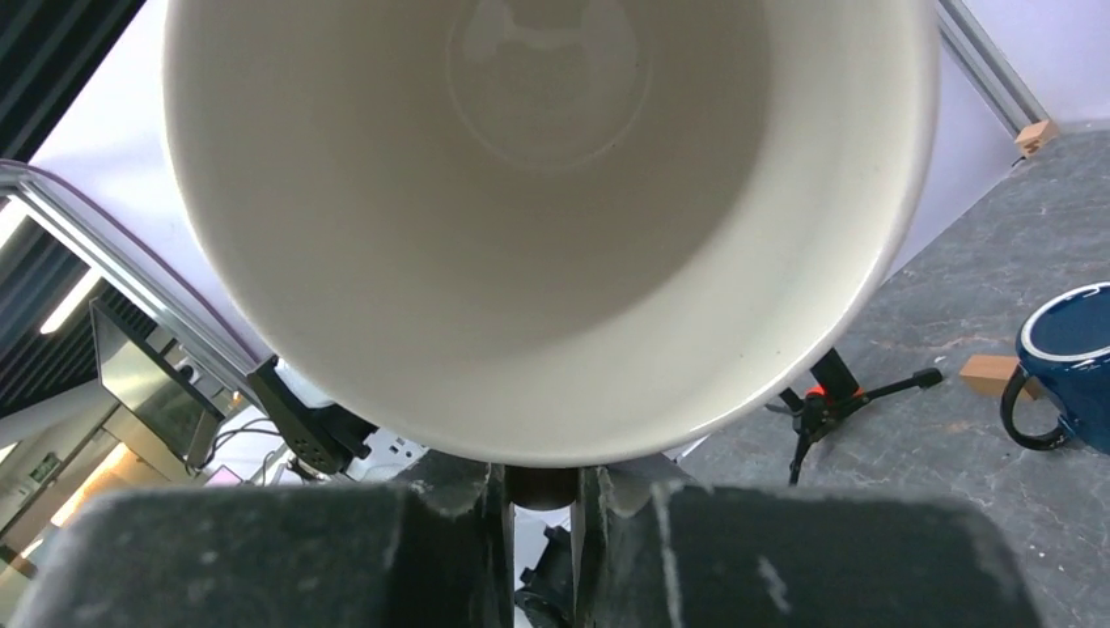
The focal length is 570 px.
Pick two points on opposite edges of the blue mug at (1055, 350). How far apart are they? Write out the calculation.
True span ≈ 10.7 cm
Opposite edges: (1055, 297), (1055, 448)
Span in pixels = 448 - 297 = 151 px
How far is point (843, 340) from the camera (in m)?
0.694
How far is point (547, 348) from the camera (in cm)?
9.8
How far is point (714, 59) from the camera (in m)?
0.108
